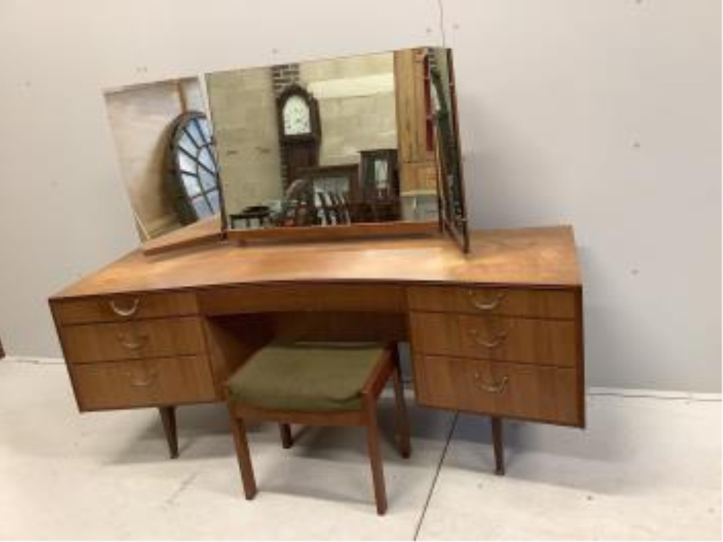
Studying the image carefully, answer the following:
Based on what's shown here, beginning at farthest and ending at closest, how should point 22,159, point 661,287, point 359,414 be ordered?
point 22,159
point 661,287
point 359,414

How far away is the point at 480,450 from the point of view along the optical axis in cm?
210

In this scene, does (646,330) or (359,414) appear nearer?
(359,414)

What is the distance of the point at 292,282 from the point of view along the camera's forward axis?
1.89m

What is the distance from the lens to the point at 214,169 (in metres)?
2.33

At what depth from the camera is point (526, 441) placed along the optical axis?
2102 millimetres

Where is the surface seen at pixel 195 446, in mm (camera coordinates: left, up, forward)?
(597, -631, 2322)

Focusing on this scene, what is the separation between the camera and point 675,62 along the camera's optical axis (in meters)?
1.92

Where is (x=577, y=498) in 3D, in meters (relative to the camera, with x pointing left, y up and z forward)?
(-0.60, -0.63, 1.81)

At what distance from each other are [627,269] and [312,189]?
1094mm

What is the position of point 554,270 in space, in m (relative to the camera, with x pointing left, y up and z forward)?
(-0.51, 0.00, 1.71)

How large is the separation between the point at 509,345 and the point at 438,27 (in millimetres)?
1082

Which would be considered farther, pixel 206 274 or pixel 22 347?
pixel 22 347

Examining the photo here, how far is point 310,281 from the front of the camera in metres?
1.87

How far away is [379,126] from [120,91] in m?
0.97

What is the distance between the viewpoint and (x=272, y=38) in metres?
2.30

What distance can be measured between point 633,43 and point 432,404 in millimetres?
1232

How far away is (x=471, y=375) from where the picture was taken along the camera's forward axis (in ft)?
5.84

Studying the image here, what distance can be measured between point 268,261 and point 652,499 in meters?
1.32

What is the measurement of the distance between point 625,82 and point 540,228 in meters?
0.52

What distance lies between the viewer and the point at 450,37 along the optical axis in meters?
2.12

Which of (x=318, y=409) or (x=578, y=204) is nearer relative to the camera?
(x=318, y=409)

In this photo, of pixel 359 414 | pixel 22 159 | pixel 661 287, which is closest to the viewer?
pixel 359 414
